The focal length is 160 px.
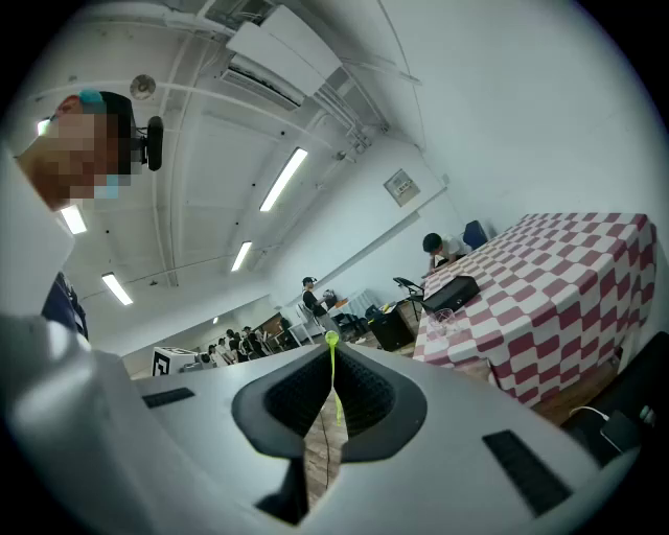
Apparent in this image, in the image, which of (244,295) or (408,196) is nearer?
(408,196)

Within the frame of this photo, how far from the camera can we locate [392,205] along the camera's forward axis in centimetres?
272.5

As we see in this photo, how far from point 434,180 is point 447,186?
250 mm

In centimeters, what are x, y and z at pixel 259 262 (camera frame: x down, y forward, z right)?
(-9.7, 488.4, -244.2)

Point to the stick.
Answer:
(332, 375)

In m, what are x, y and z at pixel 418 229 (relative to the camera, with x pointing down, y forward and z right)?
(-0.664, 2.640, 1.533)

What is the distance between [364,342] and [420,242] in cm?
207.5

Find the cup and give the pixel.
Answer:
[442,318]

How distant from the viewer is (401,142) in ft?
7.497

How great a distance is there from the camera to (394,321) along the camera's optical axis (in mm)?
1810

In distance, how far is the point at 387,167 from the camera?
2.565m

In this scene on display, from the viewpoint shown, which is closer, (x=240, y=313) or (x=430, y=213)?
(x=430, y=213)

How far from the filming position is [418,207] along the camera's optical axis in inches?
98.02

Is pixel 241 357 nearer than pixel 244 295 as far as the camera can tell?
Yes

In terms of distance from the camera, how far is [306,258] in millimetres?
4164

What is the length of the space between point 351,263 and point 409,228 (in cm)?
146.3

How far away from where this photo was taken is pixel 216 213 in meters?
2.540

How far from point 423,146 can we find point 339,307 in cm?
305.7

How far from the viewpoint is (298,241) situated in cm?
415.8
